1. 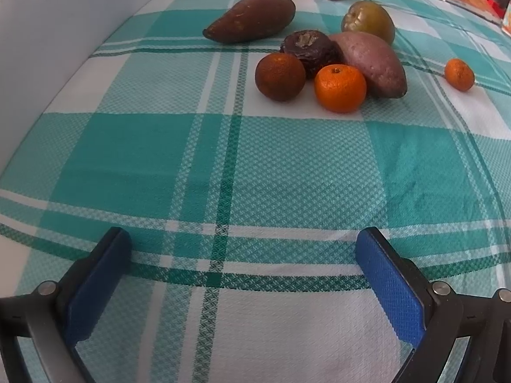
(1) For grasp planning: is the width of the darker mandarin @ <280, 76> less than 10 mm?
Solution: Nope.
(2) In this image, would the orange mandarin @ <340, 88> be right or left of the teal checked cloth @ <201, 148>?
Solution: right
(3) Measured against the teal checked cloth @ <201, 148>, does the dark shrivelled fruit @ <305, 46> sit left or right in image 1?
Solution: right
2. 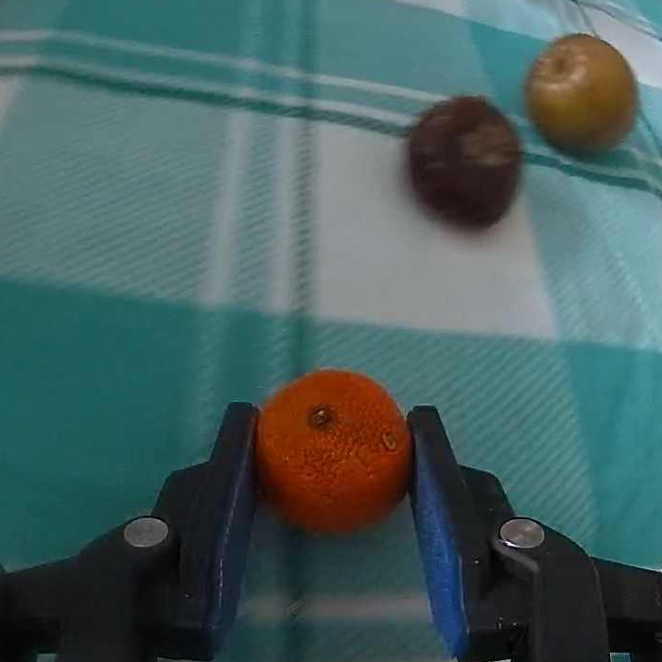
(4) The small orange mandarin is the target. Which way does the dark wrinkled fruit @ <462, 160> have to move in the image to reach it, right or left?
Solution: left
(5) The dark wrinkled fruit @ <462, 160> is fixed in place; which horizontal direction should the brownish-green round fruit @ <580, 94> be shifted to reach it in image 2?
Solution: left
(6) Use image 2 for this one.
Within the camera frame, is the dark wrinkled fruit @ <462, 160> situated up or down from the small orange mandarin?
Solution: up
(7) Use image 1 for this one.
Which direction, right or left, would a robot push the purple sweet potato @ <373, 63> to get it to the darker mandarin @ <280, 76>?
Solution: left
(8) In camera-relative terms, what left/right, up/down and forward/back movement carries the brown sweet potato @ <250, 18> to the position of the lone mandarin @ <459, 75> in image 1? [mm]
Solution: right: 185, down: 41, back: 28
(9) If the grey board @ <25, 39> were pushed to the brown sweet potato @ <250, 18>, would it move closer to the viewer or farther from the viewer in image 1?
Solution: farther
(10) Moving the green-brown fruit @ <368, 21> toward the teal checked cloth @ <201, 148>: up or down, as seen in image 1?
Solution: down
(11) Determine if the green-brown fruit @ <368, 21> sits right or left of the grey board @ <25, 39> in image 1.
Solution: right
